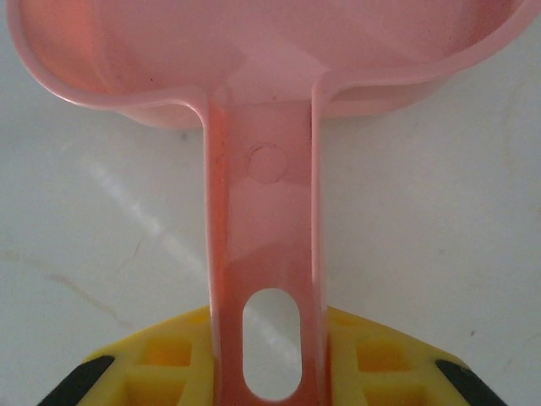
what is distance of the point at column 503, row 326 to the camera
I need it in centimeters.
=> 12.5
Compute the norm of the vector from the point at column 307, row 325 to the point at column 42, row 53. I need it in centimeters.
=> 9.0
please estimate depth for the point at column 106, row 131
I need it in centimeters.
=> 12.7
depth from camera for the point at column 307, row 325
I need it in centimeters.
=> 7.4
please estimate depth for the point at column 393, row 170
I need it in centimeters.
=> 12.1
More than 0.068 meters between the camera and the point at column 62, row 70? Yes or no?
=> yes
